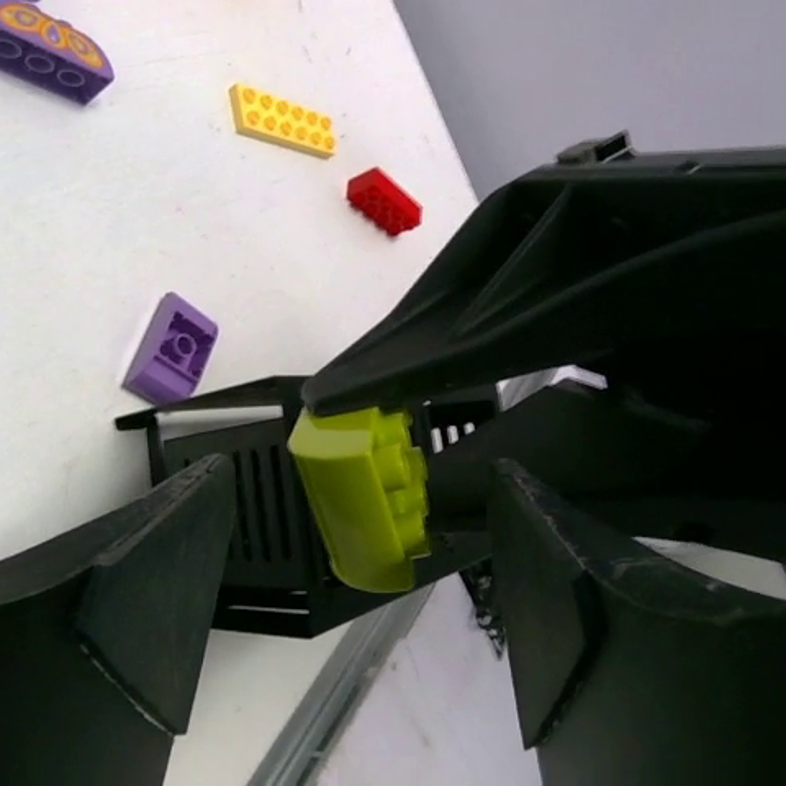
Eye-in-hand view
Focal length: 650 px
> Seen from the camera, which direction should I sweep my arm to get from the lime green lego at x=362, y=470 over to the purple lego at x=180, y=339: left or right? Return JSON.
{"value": "left"}
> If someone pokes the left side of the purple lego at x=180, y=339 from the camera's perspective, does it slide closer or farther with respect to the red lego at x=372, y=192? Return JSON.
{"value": "closer"}
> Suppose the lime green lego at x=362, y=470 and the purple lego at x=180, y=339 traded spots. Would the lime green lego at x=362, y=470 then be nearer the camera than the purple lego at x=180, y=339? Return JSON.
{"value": "no"}
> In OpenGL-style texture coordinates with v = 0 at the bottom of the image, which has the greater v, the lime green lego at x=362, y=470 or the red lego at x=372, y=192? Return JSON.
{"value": "the red lego"}
